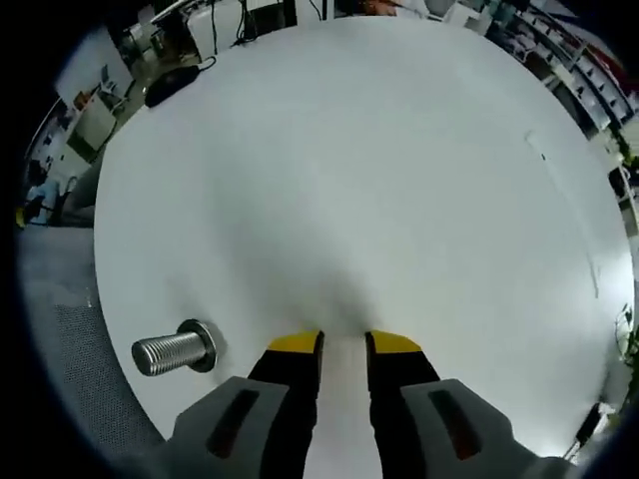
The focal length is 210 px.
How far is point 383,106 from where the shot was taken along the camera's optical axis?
0.180 metres

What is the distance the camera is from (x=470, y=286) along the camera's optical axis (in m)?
0.136

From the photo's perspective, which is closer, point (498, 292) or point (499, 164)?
point (498, 292)

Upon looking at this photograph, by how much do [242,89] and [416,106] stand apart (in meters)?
0.208

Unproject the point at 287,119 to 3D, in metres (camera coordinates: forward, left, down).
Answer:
(0.175, 0.045, -0.116)

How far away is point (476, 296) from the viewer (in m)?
0.134

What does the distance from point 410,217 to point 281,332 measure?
12.4cm

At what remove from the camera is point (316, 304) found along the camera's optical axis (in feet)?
0.443

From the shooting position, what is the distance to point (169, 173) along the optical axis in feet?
0.541

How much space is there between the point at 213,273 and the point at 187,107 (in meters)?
0.242

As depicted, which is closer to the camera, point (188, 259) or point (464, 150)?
point (188, 259)

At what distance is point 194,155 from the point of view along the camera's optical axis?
0.169m

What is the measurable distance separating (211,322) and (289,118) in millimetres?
191

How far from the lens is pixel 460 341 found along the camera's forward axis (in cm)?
12.6

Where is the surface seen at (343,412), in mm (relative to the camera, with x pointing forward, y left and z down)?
(115, -7, 124)

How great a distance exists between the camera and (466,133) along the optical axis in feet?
0.570

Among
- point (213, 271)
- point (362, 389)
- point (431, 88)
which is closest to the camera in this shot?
point (362, 389)

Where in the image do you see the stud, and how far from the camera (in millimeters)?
[175,350], 75 millimeters
